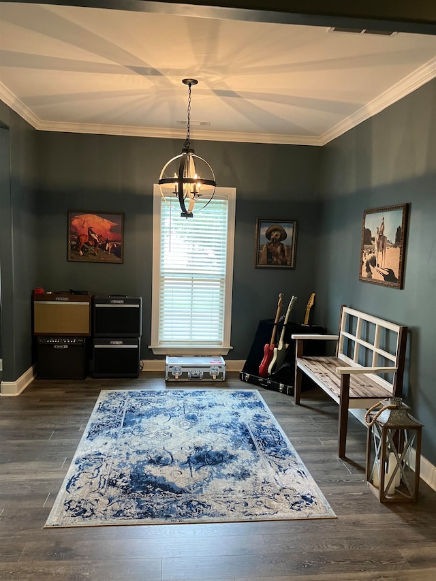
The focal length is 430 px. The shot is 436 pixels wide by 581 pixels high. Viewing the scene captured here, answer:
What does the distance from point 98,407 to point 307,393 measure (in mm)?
2112

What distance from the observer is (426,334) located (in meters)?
2.92

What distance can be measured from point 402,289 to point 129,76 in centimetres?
261

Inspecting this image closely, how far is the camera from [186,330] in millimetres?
5078

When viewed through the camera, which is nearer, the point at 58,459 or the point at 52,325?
the point at 58,459

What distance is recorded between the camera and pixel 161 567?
6.65ft

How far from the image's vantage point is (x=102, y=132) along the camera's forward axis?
186 inches

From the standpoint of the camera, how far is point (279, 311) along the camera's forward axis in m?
4.95

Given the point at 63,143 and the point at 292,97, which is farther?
the point at 63,143

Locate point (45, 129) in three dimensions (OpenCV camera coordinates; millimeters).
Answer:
(-1886, -1756, 4676)

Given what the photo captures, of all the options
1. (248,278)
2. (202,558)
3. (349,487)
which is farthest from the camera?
(248,278)

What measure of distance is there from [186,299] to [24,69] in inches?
109

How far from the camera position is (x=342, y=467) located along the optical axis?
2.99 metres

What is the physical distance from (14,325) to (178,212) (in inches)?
83.4

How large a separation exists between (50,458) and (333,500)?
1.91 meters

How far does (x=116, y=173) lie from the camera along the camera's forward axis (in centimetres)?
482

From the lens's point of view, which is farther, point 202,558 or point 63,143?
point 63,143

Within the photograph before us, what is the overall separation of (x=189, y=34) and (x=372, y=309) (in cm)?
254

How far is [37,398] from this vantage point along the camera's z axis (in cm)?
408

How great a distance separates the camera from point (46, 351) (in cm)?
460

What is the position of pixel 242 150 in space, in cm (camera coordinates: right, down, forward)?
(29, -160, 491)

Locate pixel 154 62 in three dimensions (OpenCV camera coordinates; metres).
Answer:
(-0.44, -1.57, 2.95)

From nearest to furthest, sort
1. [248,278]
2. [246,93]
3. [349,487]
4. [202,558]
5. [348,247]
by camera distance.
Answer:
[202,558]
[349,487]
[246,93]
[348,247]
[248,278]
